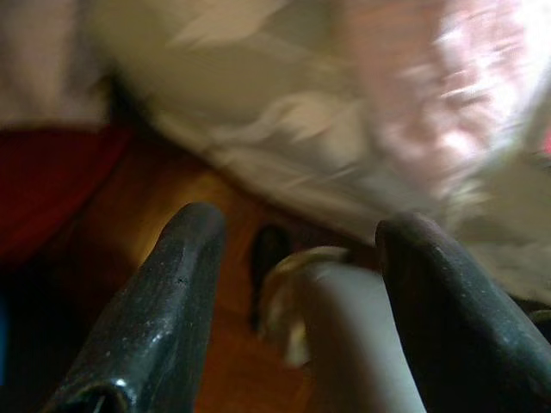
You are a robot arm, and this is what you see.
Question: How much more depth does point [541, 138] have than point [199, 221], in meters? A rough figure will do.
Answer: 0.15

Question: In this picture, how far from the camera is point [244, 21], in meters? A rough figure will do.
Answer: 0.21

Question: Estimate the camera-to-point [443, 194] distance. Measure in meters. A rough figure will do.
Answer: 0.23

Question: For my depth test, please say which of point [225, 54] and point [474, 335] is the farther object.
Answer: point [225, 54]

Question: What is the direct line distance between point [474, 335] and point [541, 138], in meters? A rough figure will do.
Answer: 0.24

